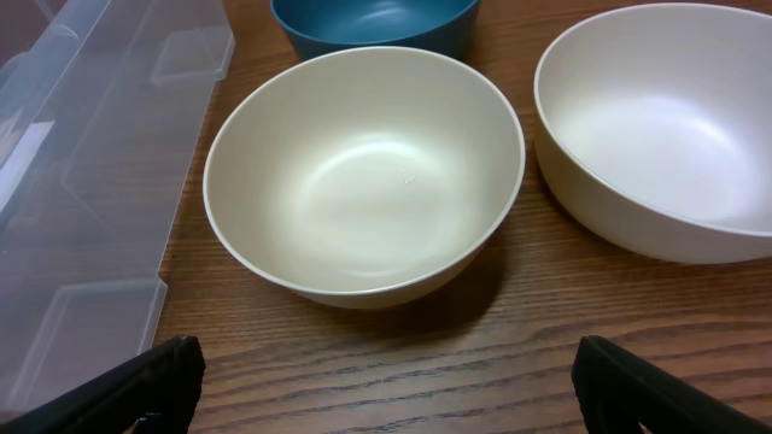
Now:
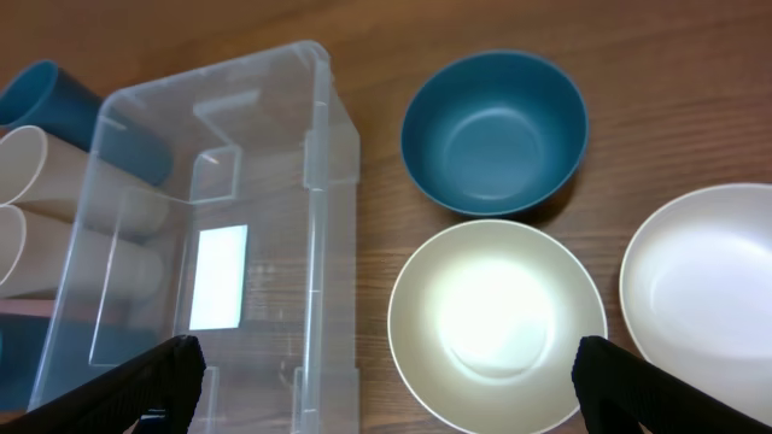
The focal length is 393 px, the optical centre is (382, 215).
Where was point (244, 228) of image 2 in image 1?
[49, 124]
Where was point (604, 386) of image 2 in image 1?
on the gripper
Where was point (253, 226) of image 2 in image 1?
[60, 122]
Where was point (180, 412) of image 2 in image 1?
on the gripper
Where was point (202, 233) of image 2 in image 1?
out of view
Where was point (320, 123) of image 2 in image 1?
out of view
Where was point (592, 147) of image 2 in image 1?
[495, 43]
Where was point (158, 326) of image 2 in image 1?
out of view
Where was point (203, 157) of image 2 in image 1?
[21, 59]
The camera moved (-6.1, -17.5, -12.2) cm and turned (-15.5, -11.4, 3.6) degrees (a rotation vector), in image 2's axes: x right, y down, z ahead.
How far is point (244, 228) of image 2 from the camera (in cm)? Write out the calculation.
In image 1: (49, 124)
Lens distortion: small
Without the rotation = (49, 124) rotated by (15.5, 11.4, -3.6) degrees = (135, 42)
Shift in y = 42 - 228 = -186 px
Pixels from centre = 42 - 215 = -173 px
Depth = (focal length × move down - pixels from centre × move ahead) / shift = (393 × (-17.5) - (-173) × (-12.2)) / (-186) = (-6877.5 - 2110.6) / (-186) = -8988.1 / (-186) = 48.3 cm
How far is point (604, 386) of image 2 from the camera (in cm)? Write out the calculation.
In image 1: it moves with the camera, so can't triangulate
Depth by eye ≈ 8.0 cm
